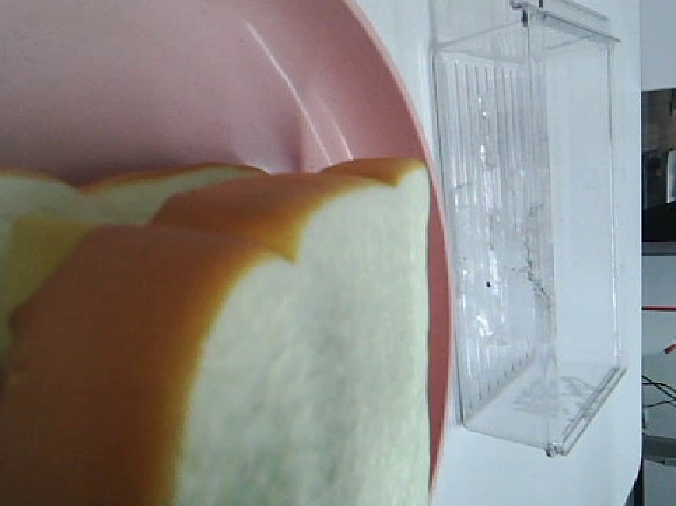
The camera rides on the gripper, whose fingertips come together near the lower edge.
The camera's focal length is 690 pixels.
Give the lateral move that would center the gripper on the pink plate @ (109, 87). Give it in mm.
71mm to the left.
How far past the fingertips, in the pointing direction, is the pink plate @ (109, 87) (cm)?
5.9cm.
